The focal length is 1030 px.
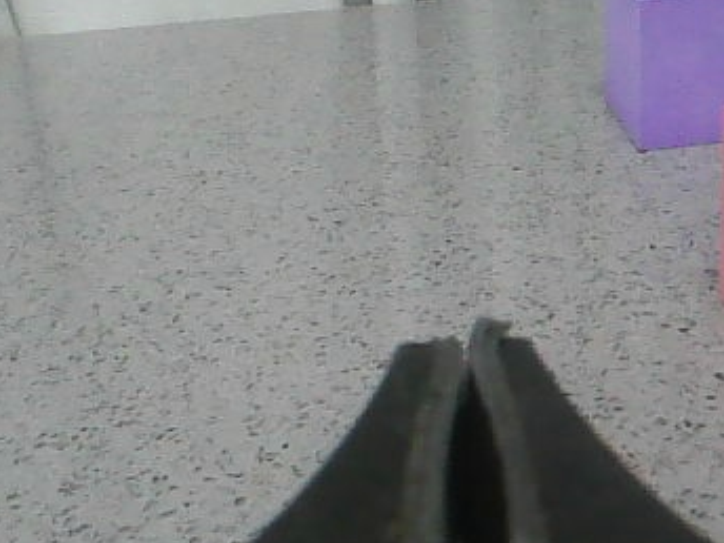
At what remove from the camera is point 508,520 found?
83mm

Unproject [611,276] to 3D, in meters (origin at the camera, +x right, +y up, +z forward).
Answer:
(0.075, -0.002, 0.306)

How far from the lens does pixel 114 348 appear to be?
0.308 m

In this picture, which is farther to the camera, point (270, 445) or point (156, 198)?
point (156, 198)

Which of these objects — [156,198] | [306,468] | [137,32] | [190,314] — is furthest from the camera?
[137,32]

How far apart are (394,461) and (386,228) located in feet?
0.872

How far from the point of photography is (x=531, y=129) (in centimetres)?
41.8

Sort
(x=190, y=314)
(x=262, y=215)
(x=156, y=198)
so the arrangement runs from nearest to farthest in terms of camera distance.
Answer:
(x=190, y=314) → (x=262, y=215) → (x=156, y=198)

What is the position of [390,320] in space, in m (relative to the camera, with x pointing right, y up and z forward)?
(0.008, -0.014, 0.301)

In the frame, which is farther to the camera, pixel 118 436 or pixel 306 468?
pixel 118 436

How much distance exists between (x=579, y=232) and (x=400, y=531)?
10.45 inches

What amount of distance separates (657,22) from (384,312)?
0.152 meters

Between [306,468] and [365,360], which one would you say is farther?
[365,360]

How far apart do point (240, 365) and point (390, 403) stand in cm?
19.3

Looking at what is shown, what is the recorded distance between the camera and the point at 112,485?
25.4cm

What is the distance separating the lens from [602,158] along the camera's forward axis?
38.2cm

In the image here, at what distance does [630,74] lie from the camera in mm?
383

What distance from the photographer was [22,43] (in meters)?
0.626

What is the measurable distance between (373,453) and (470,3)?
55.1cm

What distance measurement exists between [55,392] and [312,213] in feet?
0.375

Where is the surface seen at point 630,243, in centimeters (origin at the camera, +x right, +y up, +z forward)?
(8.5, 0.9, 32.3)

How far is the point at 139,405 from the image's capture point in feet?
0.924

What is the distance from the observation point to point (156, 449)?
264 millimetres
